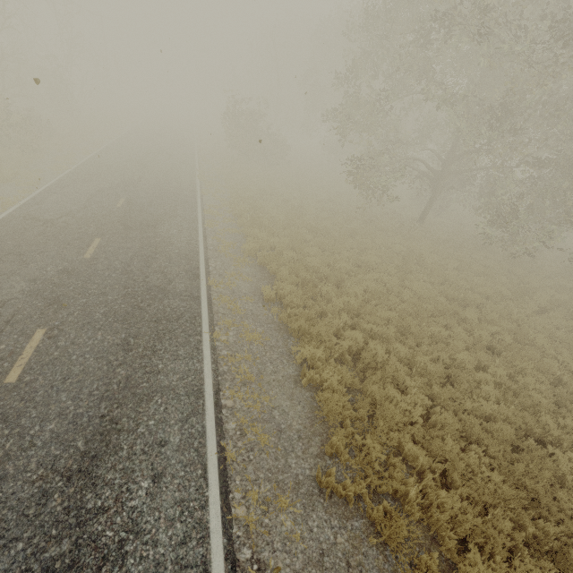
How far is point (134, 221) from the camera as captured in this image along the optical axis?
12.3 m

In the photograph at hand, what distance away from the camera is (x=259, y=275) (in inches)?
430

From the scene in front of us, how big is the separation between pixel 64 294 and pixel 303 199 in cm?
1554

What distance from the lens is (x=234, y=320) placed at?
8391 millimetres

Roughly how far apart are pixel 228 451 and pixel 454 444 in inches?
186

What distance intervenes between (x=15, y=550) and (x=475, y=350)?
1105cm

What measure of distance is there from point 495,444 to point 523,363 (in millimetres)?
3271

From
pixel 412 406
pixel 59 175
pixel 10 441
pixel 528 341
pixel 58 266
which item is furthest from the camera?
pixel 59 175

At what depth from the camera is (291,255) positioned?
11797 millimetres

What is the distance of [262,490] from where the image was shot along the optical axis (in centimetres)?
492

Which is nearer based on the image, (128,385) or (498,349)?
(128,385)

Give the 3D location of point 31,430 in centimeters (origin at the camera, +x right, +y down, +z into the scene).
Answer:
(-428, 241, 481)

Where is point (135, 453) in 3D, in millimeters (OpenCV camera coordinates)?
(-2551, 2823, 4844)

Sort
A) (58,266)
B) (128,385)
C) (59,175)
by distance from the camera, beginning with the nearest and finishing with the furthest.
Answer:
(128,385)
(58,266)
(59,175)

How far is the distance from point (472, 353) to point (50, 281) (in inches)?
498

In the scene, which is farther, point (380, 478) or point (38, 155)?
point (38, 155)

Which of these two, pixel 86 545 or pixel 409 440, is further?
pixel 409 440

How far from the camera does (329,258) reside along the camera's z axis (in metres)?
12.5

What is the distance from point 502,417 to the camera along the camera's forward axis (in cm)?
702

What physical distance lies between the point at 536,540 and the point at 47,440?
28.6 ft

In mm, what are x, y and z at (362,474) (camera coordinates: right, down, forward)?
(1415, 3509, 5359)

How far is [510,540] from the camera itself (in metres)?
5.00

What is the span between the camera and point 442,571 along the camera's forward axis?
445 centimetres
